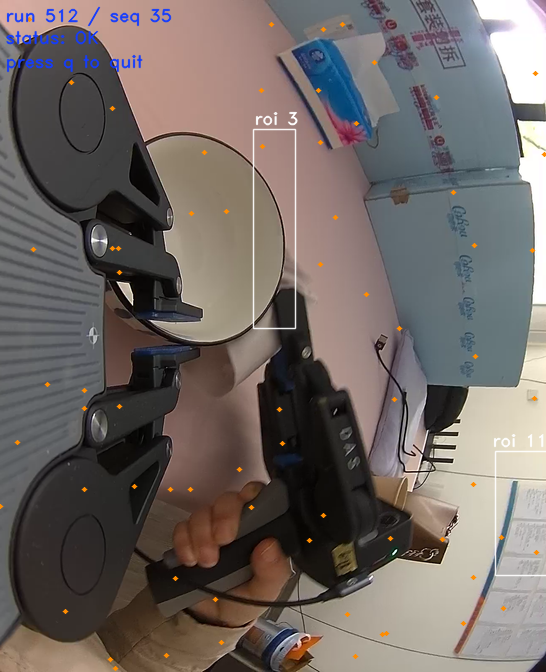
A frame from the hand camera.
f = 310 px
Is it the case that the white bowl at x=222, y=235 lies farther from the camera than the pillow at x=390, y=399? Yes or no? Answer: No.
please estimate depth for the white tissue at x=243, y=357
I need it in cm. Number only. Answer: 16.7
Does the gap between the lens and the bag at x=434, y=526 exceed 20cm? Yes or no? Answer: Yes.
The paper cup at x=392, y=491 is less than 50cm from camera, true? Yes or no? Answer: Yes.
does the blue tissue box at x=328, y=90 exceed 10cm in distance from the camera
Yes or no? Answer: Yes.
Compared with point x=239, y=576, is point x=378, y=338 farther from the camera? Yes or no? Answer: Yes.
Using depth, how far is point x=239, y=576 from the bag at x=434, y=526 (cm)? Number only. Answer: 50.3
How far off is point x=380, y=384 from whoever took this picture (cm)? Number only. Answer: 49.0
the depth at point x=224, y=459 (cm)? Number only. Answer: 22.7
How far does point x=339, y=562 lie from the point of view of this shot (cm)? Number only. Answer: 14.2
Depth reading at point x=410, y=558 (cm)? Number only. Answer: 39.7
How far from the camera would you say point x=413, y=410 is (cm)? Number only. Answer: 54.7
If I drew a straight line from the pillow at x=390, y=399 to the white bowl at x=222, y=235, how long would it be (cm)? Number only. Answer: 43.8
